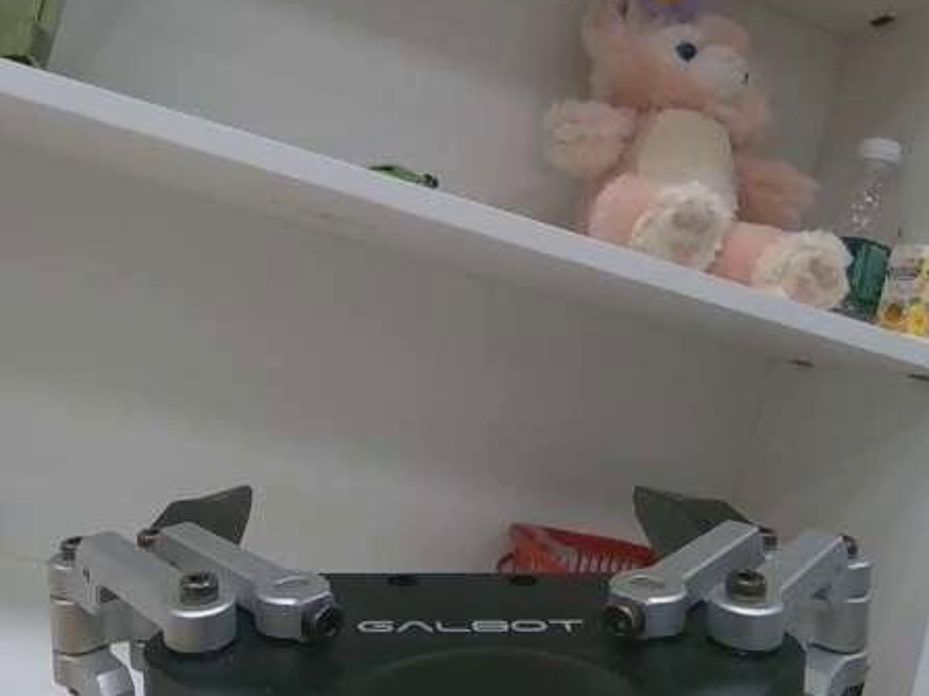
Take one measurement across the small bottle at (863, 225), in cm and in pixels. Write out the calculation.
Actual span ≈ 5.5 cm
Opposite edges: (837, 218), (897, 235)
Apparent span = √((897 - 837)² + (235 - 218)²) = 62 px
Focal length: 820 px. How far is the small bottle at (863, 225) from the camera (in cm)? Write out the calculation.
Depth = focal length · actual span / apparent span = 820 · 5.5 / 62 = 72.7 cm
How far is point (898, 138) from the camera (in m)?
0.739
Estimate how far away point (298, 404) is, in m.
0.722
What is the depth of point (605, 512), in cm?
79.6
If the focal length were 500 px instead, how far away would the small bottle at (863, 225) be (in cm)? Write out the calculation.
Depth = focal length · actual span / apparent span = 500 · 5.5 / 62 = 44.4 cm
